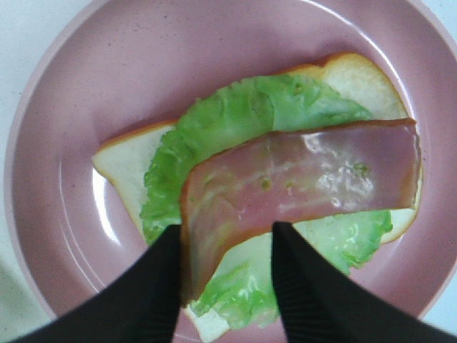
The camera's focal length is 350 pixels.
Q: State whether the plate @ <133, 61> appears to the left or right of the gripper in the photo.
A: Left
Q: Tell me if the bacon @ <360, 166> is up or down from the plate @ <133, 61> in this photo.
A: Down
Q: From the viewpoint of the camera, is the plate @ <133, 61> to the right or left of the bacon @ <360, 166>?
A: Left
